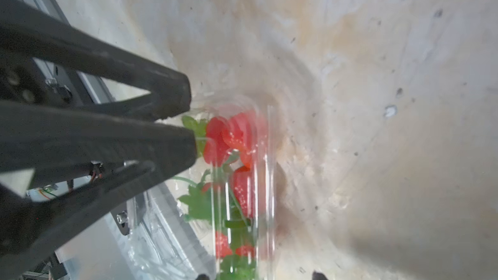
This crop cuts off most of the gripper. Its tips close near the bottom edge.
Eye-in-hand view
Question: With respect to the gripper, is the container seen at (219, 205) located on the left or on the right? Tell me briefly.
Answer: Left, no doubt.

